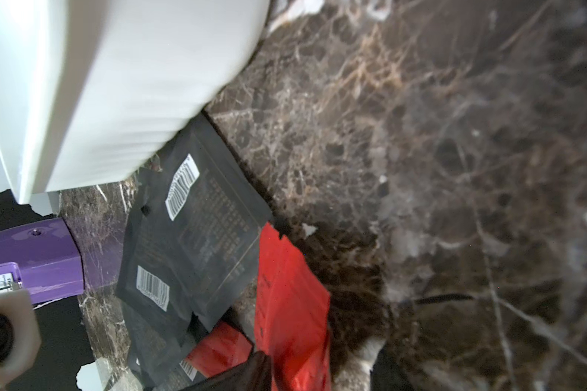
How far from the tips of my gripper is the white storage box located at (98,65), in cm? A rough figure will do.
11 cm.
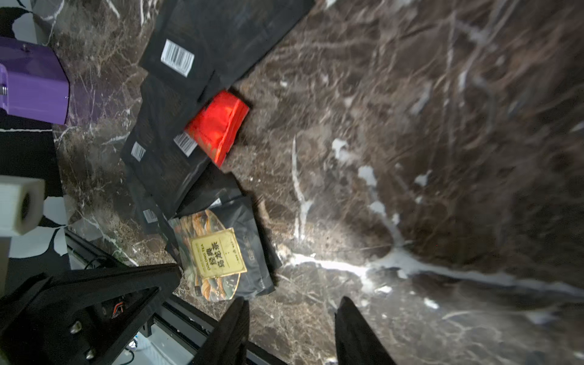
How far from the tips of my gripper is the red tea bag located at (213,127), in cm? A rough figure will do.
14 cm.
